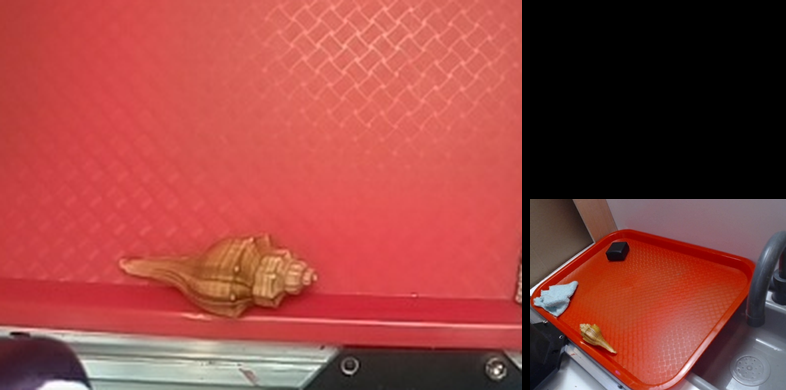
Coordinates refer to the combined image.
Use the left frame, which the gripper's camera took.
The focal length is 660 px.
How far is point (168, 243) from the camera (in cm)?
29.7
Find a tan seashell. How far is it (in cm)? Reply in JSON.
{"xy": [227, 275], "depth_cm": 27.0}
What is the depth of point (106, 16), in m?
0.31
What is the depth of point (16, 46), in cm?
30.9
